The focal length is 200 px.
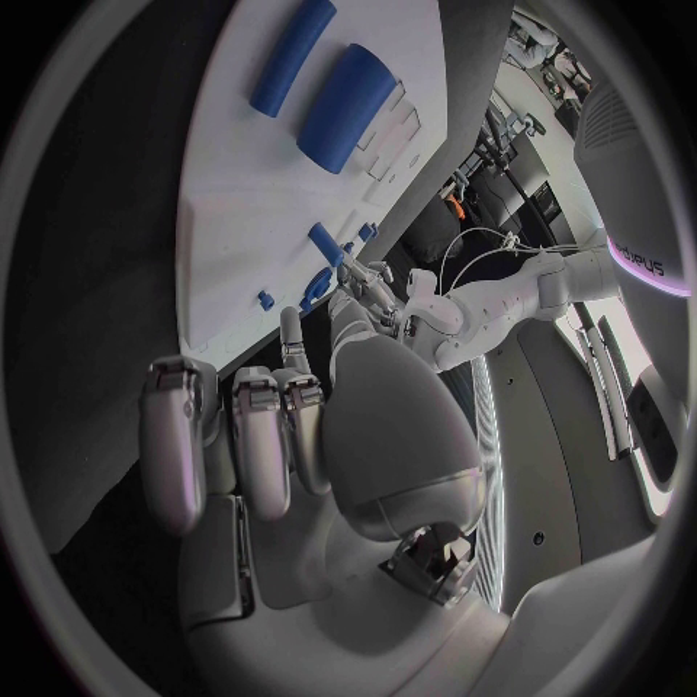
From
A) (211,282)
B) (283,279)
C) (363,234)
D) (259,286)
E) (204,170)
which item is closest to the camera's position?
(204,170)

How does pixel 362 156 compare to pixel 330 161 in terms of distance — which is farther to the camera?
pixel 362 156

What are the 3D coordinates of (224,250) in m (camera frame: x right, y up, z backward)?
(-0.073, 0.048, -0.101)

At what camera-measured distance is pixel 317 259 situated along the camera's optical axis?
0.253 meters

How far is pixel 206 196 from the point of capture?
0.224ft

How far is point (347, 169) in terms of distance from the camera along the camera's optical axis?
6.12 inches

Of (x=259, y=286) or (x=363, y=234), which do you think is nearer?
(x=259, y=286)

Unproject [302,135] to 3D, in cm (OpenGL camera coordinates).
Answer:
(-2.4, 9.8, -8.6)

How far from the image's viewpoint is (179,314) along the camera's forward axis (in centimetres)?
10.6

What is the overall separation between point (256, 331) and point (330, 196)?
0.182 metres

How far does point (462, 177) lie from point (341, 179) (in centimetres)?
149.6

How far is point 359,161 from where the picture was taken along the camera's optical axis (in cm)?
13.9

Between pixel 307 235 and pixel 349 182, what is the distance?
0.065m

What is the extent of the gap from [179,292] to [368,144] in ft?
0.541

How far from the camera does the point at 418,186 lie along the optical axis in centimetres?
39.2

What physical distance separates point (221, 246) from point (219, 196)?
1.06 inches

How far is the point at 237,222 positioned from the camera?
96 millimetres

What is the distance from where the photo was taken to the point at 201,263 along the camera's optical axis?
3.58 inches

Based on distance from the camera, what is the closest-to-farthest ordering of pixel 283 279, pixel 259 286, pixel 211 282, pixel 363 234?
pixel 211 282 < pixel 259 286 < pixel 283 279 < pixel 363 234

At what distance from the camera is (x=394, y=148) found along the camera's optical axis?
0.491 ft

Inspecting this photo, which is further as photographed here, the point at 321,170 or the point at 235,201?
the point at 321,170

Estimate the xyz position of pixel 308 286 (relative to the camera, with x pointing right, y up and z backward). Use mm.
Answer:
(-57, 79, -306)

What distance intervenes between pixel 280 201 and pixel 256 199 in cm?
2.6
